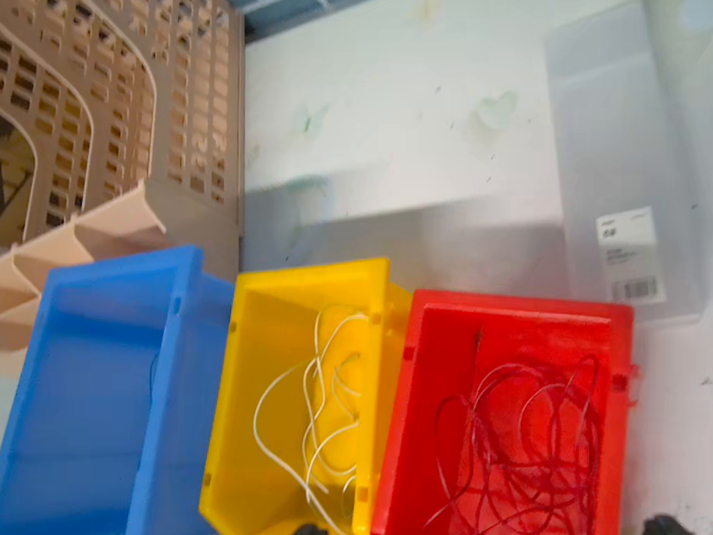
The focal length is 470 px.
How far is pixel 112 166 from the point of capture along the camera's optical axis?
19.83 inches

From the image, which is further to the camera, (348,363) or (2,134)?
(2,134)

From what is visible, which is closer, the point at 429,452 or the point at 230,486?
the point at 429,452

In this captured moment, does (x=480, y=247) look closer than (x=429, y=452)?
No

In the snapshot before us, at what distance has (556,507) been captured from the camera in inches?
9.89

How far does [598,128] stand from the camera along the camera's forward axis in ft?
0.925

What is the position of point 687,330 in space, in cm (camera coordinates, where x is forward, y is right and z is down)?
(24.0, 19.6, 3.5)

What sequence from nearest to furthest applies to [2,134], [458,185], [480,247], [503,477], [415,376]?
1. [415,376]
2. [503,477]
3. [480,247]
4. [458,185]
5. [2,134]

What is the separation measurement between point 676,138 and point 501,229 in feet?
0.435

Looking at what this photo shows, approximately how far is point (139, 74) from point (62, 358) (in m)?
0.286

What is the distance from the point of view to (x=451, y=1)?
422 mm

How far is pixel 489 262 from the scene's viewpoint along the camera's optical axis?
328 millimetres

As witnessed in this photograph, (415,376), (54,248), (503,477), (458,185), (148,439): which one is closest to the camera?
(415,376)

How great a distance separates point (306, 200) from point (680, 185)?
31.4 centimetres

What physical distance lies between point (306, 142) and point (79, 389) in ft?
0.850

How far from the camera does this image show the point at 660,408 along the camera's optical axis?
0.781 ft

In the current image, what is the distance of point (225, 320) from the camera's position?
350mm

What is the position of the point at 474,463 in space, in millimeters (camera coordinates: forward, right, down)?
(293, 78, 119)

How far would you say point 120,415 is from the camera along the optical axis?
0.434 m

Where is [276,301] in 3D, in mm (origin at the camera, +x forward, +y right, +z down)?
(362, -53, 23)

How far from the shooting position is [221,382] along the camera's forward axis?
33.2cm

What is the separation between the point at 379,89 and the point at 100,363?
311 millimetres
